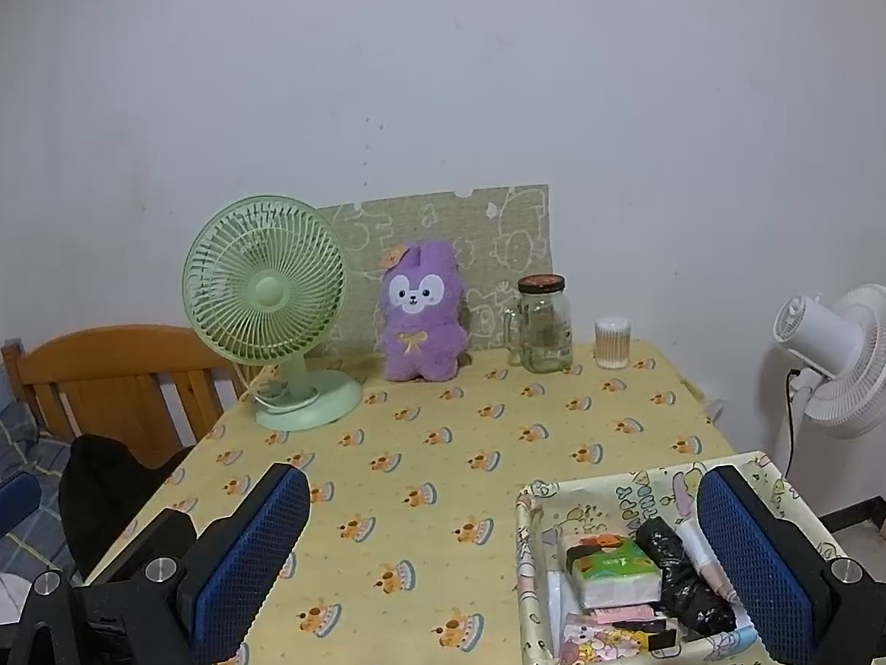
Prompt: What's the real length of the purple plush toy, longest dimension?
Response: Probably 225 millimetres.

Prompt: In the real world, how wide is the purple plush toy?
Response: 122 millimetres or so.

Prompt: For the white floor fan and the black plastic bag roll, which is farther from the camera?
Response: Looks like the white floor fan.

